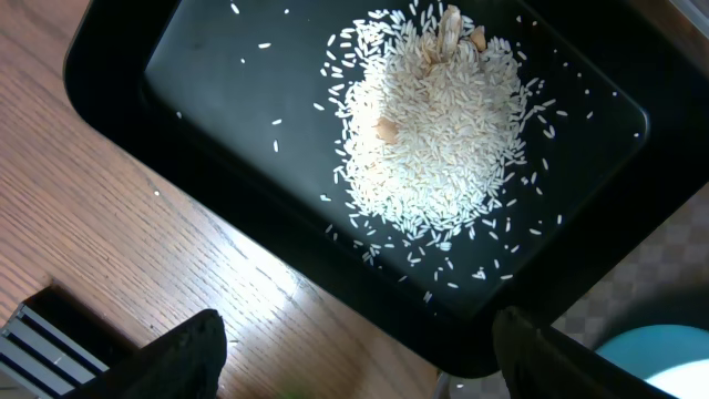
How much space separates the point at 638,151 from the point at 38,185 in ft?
1.192

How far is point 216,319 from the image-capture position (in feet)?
0.306

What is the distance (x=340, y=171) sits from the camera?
0.212m

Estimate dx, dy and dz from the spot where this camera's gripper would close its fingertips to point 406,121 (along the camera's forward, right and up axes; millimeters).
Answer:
(101, 27, 77)

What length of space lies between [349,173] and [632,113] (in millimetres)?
158

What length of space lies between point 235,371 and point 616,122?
0.967 ft

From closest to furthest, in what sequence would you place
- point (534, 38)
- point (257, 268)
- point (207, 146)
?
1. point (534, 38)
2. point (207, 146)
3. point (257, 268)

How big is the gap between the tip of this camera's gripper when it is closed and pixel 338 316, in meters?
0.156

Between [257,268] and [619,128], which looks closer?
[619,128]

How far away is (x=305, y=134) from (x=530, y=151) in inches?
5.03

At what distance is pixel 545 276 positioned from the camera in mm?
210

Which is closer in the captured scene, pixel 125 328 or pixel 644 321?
pixel 644 321

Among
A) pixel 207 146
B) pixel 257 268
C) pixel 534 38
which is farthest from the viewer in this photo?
pixel 257 268

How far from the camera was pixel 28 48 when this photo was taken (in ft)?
0.673

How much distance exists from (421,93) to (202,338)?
0.512ft

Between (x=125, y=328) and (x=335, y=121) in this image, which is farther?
(x=125, y=328)

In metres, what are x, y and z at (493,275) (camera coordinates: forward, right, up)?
(0.225, 0.085, -0.047)

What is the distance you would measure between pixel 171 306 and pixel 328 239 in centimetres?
12.5

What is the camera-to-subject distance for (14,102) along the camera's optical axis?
214 mm

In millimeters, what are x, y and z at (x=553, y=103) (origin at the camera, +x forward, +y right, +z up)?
(194, 106, 53)

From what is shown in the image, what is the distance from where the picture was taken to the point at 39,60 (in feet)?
0.677

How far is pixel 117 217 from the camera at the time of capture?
0.232 m

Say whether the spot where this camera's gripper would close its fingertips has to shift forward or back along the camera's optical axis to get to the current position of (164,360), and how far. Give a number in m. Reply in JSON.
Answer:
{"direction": "back", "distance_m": 0.025}

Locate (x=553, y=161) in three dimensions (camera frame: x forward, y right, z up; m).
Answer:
(0.203, 0.111, 0.022)

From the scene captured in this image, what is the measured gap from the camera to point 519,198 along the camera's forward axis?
0.690 ft

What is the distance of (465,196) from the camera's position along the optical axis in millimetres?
210

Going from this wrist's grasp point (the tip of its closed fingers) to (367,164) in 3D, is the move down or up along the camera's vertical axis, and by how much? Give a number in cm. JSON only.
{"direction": "up", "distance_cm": 5.4}
